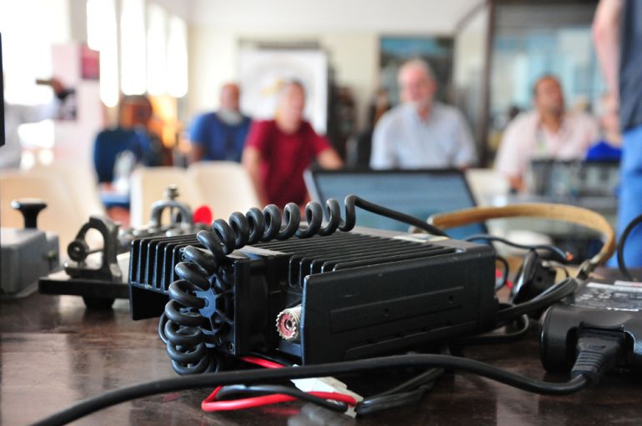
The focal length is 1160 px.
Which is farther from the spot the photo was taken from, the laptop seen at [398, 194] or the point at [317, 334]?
the laptop seen at [398, 194]
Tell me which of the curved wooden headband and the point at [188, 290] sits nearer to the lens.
the point at [188, 290]
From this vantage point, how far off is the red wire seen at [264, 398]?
63.3 centimeters
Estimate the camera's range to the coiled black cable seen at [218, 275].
65.0 centimeters
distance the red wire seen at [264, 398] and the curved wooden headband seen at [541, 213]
56.2 centimeters
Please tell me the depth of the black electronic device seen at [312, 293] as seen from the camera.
62.6 centimeters
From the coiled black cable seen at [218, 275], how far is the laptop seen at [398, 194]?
105.4 centimeters
